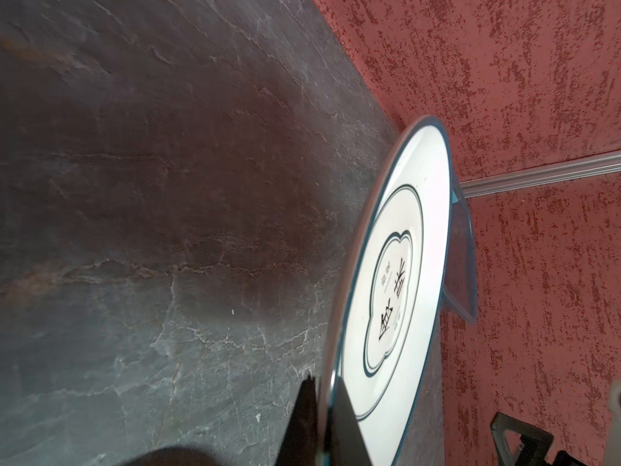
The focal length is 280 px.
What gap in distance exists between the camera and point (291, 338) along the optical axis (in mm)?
254

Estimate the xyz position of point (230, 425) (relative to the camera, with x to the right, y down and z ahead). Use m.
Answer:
(-0.056, 0.127, 0.197)

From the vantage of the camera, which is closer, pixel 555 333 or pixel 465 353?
pixel 555 333

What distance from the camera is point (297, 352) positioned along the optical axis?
0.258 m

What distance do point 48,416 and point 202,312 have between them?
0.080 metres

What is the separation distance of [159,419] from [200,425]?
29 millimetres

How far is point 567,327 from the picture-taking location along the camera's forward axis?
57.8cm

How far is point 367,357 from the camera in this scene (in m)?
0.134

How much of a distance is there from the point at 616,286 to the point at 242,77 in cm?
79.3

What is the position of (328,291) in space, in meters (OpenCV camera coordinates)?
(0.021, 0.061, 0.308)

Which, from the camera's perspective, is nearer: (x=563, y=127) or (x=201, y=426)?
(x=201, y=426)

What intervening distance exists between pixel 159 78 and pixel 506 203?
0.812 meters

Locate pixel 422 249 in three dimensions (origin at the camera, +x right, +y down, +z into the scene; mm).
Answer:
(79, 11, 192)

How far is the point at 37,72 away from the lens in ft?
0.451

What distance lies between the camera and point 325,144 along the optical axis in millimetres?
335

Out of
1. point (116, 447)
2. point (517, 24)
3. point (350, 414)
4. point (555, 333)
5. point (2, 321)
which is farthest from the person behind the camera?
point (555, 333)

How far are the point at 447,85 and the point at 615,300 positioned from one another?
0.541m

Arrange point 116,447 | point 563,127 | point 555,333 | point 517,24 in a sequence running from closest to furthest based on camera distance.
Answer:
1. point 116,447
2. point 517,24
3. point 563,127
4. point 555,333

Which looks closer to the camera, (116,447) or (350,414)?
(350,414)

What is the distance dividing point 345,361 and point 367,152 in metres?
0.365

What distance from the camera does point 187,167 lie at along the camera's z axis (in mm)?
192

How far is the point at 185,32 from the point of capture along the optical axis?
7.95 inches

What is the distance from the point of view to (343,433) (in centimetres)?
6.9
